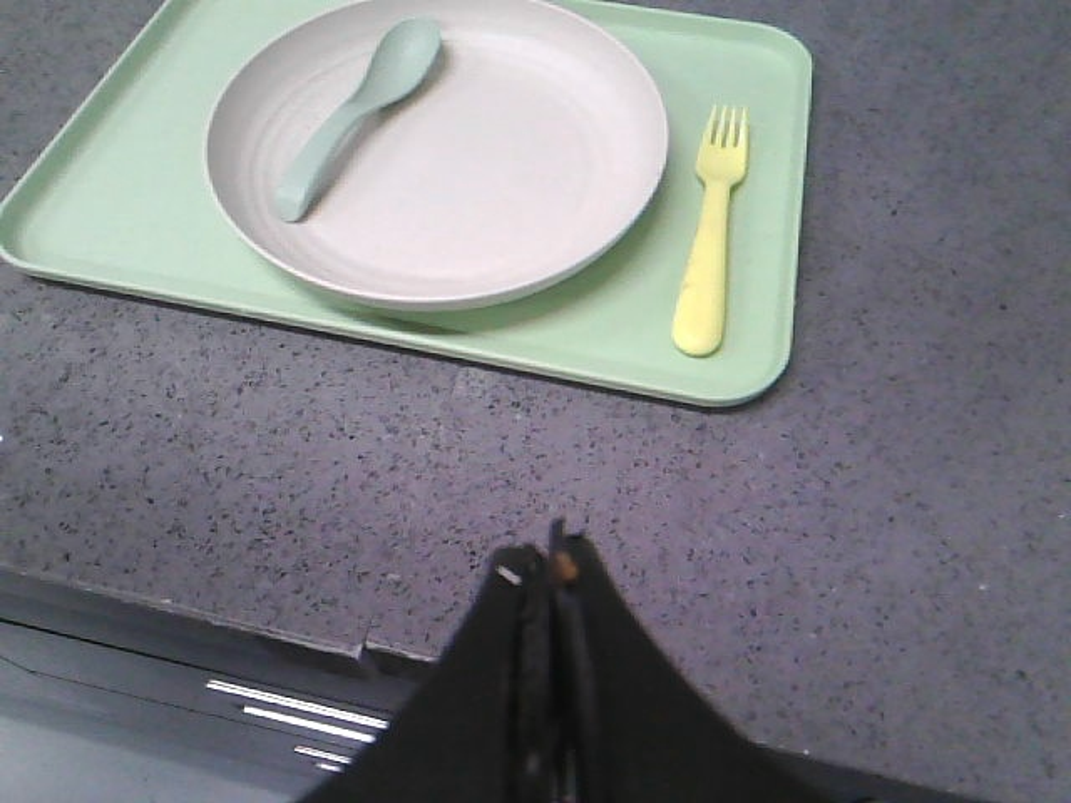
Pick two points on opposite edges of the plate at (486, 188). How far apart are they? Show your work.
True size ≈ 21.6 cm
Opposite edges: (206, 154), (665, 154)
Size in pixels = 665 - 206 = 459 px
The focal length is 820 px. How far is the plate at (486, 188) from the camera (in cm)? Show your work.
Depth = focal length × true size / size in pixels = 820 × 21.6 / 459 = 38.6 cm
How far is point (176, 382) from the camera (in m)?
0.358
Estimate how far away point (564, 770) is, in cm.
9.4
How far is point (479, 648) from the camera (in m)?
0.085
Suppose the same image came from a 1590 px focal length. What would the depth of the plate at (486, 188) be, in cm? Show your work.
Depth = focal length × true size / size in pixels = 1590 × 21.6 / 459 = 74.8 cm
